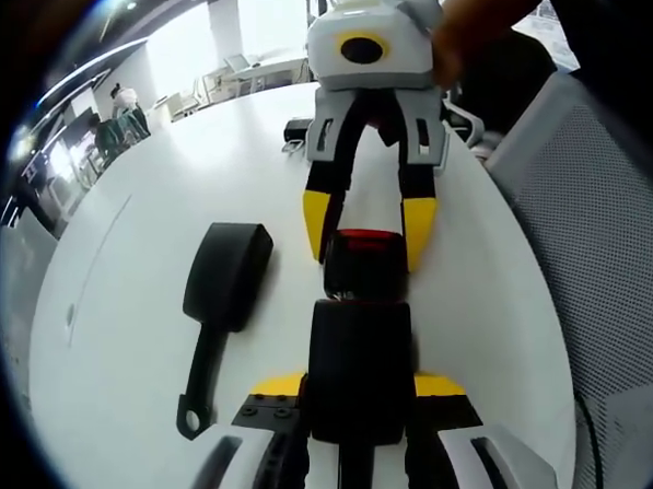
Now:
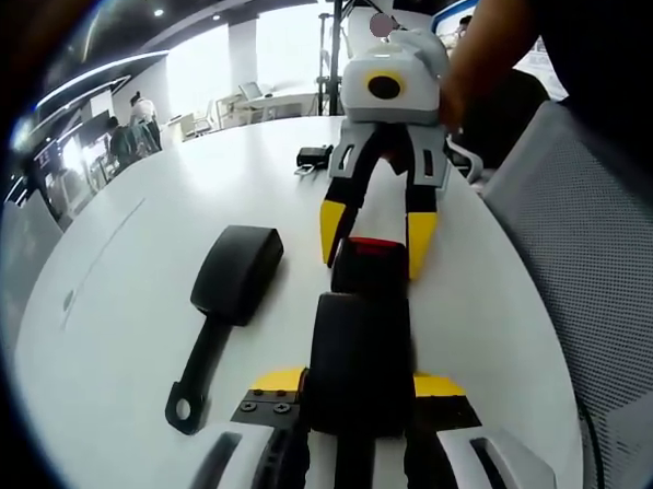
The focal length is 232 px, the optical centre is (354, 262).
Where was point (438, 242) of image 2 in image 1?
[438, 223]
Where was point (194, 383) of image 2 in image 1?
[198, 393]
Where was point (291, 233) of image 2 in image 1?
[280, 217]
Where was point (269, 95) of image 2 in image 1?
[257, 65]
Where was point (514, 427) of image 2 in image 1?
[510, 424]
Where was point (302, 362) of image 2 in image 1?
[301, 367]
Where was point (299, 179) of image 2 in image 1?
[287, 157]
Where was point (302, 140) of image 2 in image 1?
[291, 110]
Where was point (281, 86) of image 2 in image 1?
[269, 55]
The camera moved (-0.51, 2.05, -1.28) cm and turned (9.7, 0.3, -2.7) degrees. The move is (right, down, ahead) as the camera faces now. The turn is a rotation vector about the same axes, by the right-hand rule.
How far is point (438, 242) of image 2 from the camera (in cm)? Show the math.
Match in image 1: (438, 223)
Lens distortion: small
With the camera's turn undone = (438, 223) rotated by (-9.7, -0.3, 2.7) degrees = (436, 267)
Disparity in y = 267 − 242 = 25 px
Pixels from centre = 267 − 262 = 5 px
Depth = (focal length × move down − pixels from centre × move ahead) / disparity = (232 × 2.05 − 5 × (-1.28)) / 25 = (475.6 − (-6.4)) / 25 = 482 / 25 = 19.3 cm
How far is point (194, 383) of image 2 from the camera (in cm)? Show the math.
Match in image 1: (198, 393)
Lens distortion: too large to triangulate
Depth by eye ≈ 10.3 cm
